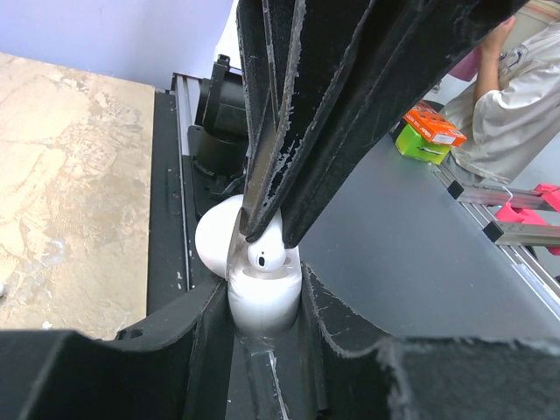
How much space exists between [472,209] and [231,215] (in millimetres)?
662

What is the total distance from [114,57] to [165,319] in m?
0.654

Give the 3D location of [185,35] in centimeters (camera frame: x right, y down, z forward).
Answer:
(-17.9, -31.8, 60.6)

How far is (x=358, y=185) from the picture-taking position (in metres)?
0.569

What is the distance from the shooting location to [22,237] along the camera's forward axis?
0.998 ft

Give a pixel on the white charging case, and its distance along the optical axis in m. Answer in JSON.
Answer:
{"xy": [260, 303], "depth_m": 0.102}

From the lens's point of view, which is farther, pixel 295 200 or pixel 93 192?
pixel 93 192

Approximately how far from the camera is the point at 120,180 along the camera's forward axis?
40.0cm

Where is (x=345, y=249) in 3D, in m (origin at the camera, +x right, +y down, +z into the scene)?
(0.076, 0.047, 0.436)

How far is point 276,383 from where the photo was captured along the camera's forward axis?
0.920ft

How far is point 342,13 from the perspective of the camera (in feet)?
0.212

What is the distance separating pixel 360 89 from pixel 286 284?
6.0 cm

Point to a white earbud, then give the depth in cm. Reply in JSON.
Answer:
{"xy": [267, 255], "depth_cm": 10.3}

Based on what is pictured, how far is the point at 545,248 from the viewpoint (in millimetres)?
656

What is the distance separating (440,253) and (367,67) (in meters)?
0.492

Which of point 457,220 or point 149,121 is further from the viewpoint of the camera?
point 457,220

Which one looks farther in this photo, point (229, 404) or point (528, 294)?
point (528, 294)

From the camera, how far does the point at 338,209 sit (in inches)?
19.58

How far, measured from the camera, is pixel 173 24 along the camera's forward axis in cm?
59.0
